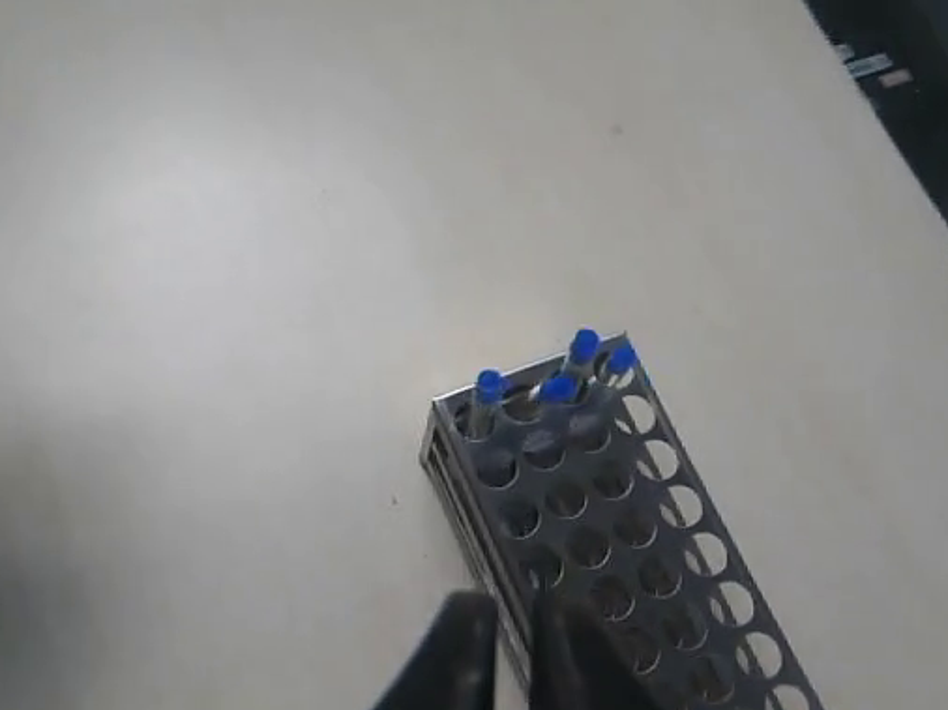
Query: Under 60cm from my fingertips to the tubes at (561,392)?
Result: Yes
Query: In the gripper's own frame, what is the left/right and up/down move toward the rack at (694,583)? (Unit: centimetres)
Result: 8.5 to the right, 15.8 down
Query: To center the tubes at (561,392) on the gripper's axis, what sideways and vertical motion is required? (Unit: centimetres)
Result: 2.3 to the right, 7.7 down
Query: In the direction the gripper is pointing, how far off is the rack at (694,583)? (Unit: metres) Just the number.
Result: 0.280
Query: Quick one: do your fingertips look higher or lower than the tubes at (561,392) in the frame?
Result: Lower
